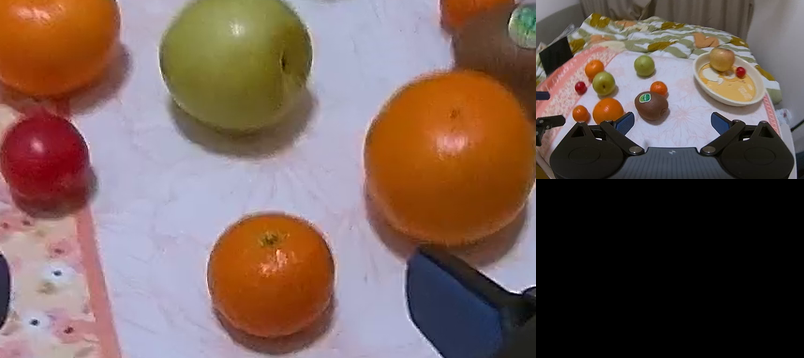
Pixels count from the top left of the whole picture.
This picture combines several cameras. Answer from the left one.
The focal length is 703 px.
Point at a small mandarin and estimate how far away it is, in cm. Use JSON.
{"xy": [270, 275], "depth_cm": 19.1}
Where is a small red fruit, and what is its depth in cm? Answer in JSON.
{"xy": [42, 158], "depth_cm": 23.2}
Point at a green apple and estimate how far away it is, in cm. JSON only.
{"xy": [237, 59], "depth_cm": 24.1}
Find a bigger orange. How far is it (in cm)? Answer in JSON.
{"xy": [450, 155], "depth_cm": 20.4}
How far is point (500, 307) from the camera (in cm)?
10.6
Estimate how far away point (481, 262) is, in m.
0.220
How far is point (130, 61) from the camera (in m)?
0.301
